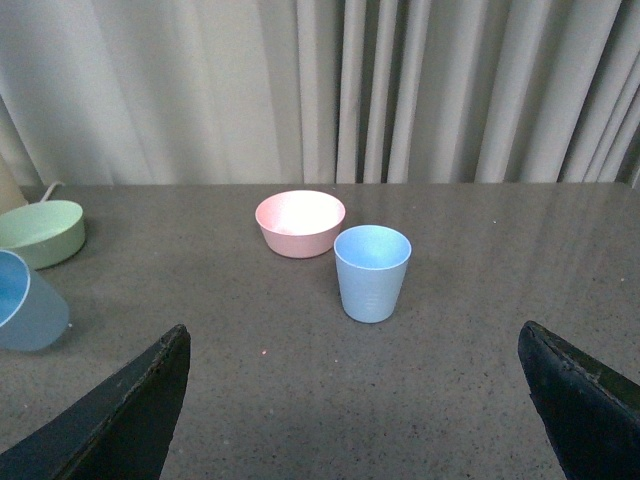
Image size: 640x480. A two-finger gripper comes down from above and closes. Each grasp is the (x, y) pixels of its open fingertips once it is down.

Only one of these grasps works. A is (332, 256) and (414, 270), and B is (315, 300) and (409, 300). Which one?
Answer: A

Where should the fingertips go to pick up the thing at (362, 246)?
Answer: [[327, 265], [414, 272]]

